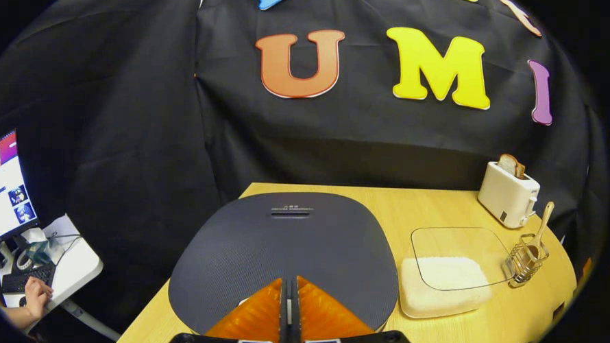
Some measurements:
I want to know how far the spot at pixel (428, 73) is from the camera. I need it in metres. 0.537 m.
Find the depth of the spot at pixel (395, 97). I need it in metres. 0.611 m.
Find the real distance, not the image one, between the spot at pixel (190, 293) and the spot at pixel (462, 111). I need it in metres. 0.783 m.
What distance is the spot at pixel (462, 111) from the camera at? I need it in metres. 0.535 m.
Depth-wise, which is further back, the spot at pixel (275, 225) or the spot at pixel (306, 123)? The spot at pixel (306, 123).
